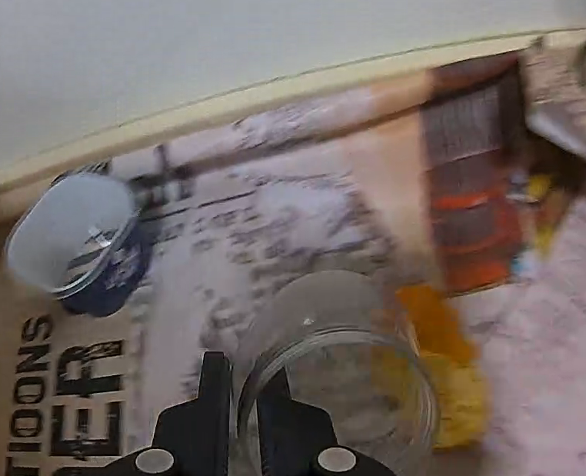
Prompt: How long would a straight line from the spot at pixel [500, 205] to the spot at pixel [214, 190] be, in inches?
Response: roughly 5.7 inches

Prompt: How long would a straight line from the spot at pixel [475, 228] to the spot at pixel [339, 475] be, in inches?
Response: roughly 6.4 inches

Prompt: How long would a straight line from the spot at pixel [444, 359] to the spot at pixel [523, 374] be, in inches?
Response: roughly 1.4 inches

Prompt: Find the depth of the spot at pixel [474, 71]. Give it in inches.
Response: roughly 9.9 inches

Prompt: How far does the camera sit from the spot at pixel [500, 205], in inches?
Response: roughly 8.3 inches

